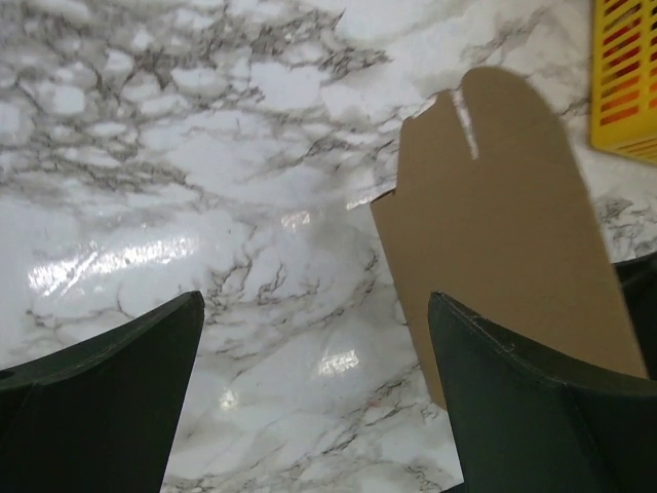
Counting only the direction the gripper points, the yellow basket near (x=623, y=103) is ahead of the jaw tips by 27 centimeters.
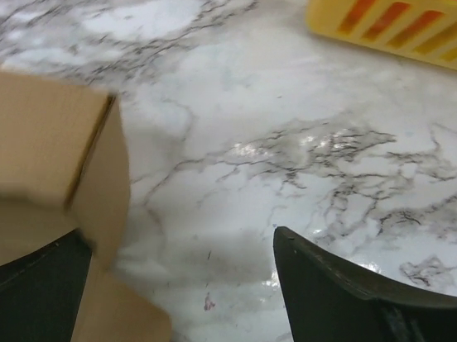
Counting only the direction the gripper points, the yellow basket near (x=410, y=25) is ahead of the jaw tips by 8 centimeters.
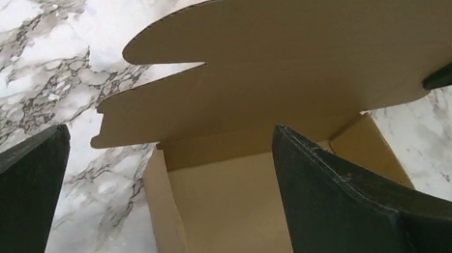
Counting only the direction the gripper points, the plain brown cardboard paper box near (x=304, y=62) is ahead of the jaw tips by 6 centimeters.
